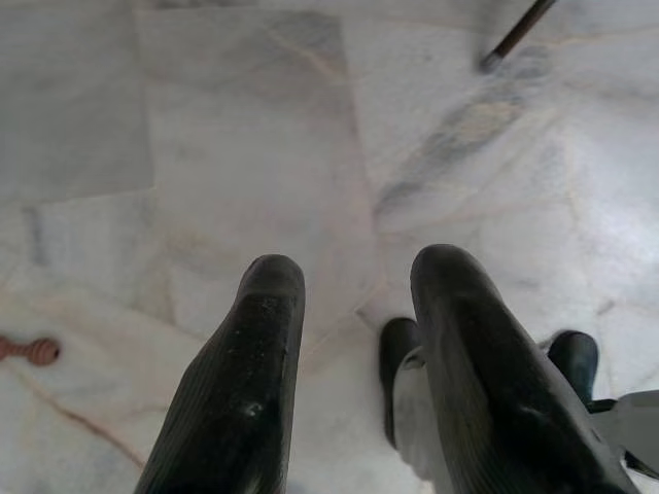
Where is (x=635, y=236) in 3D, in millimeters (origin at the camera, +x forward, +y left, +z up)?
(642, -470, 15)

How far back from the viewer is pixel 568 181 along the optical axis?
0.64m

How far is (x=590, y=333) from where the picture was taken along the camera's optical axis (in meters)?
0.63

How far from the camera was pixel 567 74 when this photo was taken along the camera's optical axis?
0.65 m

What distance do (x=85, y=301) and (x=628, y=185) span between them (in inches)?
33.67

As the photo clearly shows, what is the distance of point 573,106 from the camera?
2.134 feet

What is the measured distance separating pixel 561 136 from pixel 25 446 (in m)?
0.94

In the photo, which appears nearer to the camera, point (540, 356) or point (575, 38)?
point (540, 356)

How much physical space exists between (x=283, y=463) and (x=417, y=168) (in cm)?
60.7

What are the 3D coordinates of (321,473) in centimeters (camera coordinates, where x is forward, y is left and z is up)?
(61.5, 1.7, -33.9)

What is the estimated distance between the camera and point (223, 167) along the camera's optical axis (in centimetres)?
63.8

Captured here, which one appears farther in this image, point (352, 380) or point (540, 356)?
point (352, 380)

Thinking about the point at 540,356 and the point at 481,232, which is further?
the point at 481,232

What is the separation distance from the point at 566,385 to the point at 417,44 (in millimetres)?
681

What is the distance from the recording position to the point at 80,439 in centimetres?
61.3

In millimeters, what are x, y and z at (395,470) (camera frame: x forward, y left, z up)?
(616, -94, -335)

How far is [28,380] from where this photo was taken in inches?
24.29

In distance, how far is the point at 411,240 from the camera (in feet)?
2.07

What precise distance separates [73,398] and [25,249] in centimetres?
23.8

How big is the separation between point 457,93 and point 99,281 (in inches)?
24.48

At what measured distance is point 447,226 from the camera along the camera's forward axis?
2.076ft
